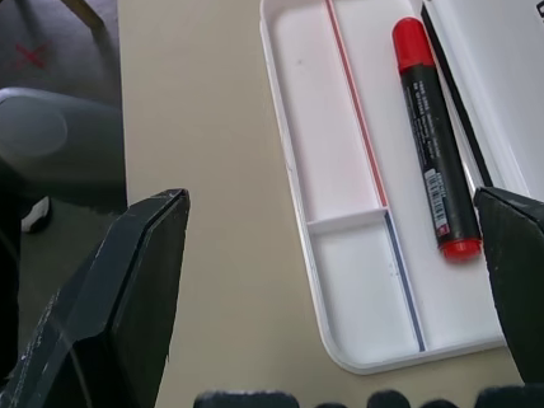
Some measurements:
the red-and-black marker pen near <451, 211> range from camera: 21 centimetres
